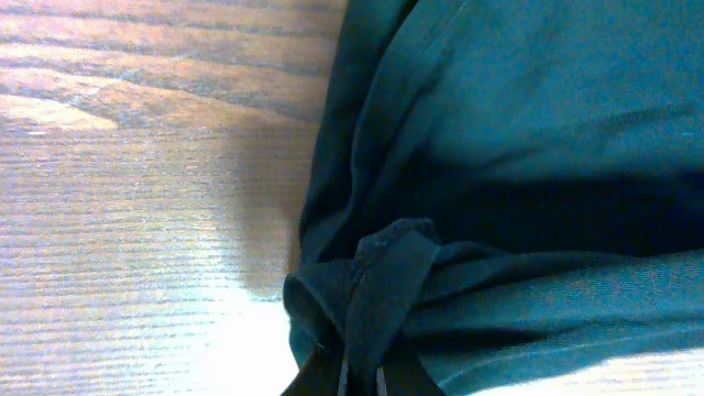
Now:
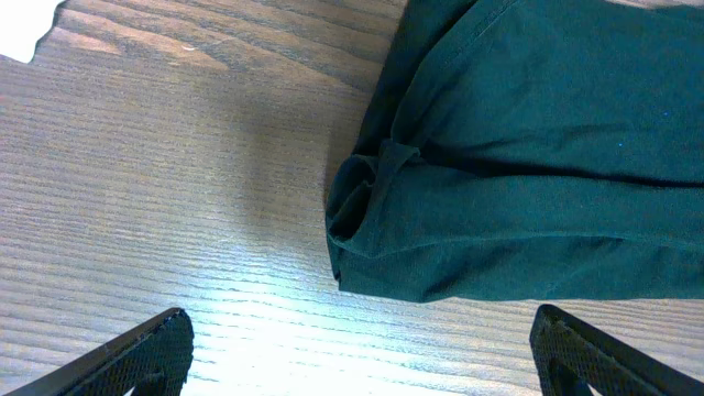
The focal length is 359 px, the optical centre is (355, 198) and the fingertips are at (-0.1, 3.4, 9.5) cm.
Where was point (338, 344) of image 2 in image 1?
out of view
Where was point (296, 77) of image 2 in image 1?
[213, 120]
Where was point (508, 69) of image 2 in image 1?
[511, 49]
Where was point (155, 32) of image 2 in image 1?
[2, 93]
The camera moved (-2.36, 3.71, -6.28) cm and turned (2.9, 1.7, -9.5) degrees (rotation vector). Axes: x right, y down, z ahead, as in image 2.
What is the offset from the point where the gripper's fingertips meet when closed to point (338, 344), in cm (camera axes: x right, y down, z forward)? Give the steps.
Same point in image 1: out of view, so can't triangulate
Depth: about 21.1 cm
Right of the camera = (x - centre x) * depth / focal length = (338 - 355) * 21.1 / 359 = -1.0 cm
Down from the camera = (y - centre y) * depth / focal length = (344 - 198) * 21.1 / 359 = 8.6 cm
From the fingertips = (right, down, depth) - fingertips = (-1.0, 8.6, 21.1) - (-0.1, 3.4, 9.5) = (-0.9, 5.2, 11.6) cm
Would the fingertips close on that exact spot? no
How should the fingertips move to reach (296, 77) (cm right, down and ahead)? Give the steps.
Same point in image 1: (213, 120)
Lens distortion: small
With the camera's turn undone = (213, 120) rotated by (-2.9, -1.7, 9.5) degrees = (216, 115)
Disparity in x = 216 - 296 = -80 px
Pixels from centre = 216 - 355 = -139 px
Depth = (focal length * move right - pixels from centre * move ahead) / disparity = (359 * (-2.36) - (-139) * (-6.28)) / (-80) = (-847.24 - 872.92) / (-80) = -1720.16 / (-80) = 21.5 cm
Right of the camera = (x - centre x) * depth / focal length = (296 - 355) * 21.5 / 359 = -3.5 cm
Down from the camera = (y - centre y) * depth / focal length = (77 - 198) * 21.5 / 359 = -7.2 cm
From the fingertips = (right, down, depth) - fingertips = (-3.5, -7.2, 21.5) - (-0.1, 3.4, 9.5) = (-3.4, -10.6, 12.0) cm
Would the fingertips close on that exact spot? no
